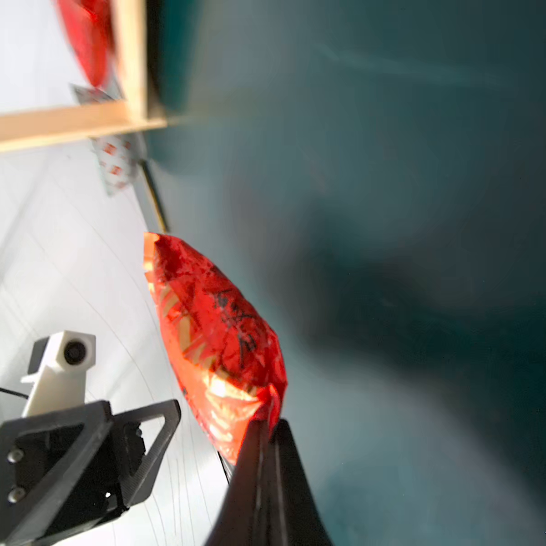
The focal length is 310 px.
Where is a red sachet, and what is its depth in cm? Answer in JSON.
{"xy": [220, 342], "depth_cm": 9.1}
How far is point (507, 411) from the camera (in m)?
0.064
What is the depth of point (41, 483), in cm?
18.5
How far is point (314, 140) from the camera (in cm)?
9.4
